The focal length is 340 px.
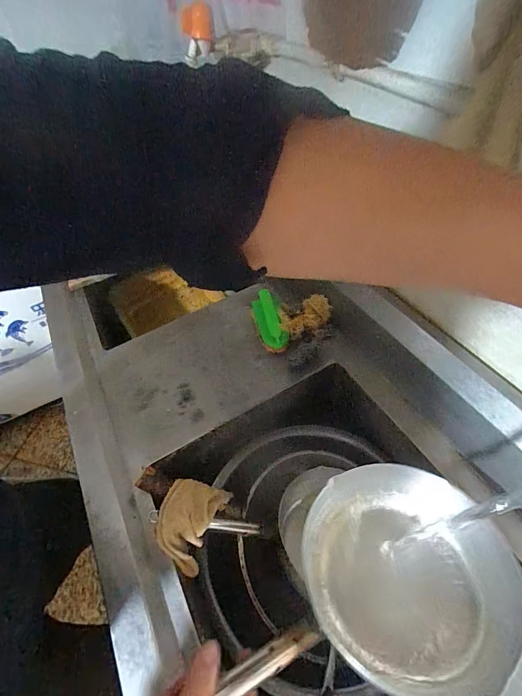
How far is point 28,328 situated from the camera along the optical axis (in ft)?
4.066

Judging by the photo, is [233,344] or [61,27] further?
[233,344]

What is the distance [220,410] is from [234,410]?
0.027 m

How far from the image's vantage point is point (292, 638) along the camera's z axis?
35.1cm

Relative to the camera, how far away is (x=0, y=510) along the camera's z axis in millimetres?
394

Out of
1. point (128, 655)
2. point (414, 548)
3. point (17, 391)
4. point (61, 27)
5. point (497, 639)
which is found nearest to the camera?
point (61, 27)

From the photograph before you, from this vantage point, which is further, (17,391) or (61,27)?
(17,391)

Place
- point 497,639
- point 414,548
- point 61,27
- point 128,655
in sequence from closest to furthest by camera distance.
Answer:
1. point 61,27
2. point 497,639
3. point 128,655
4. point 414,548

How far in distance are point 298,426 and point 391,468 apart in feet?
0.826

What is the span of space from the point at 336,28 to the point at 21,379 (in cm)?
151.2

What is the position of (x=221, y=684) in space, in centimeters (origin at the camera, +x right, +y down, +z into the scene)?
(-3.8, 32.2, 32.1)

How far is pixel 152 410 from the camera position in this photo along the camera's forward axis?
650mm

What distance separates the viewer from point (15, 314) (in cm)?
117.8

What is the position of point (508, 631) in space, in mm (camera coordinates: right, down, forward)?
(275, 314, 373)

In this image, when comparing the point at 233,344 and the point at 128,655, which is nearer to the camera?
the point at 128,655

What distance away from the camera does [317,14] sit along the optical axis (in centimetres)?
48.6

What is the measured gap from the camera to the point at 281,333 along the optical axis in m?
0.676

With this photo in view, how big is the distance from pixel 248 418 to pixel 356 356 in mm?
238

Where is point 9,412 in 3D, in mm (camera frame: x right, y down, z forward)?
(-1074, 276, 1438)

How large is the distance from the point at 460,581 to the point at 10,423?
1.694m

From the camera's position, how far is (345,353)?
0.658 metres

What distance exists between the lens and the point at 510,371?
457mm

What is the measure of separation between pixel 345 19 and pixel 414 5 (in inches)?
7.46
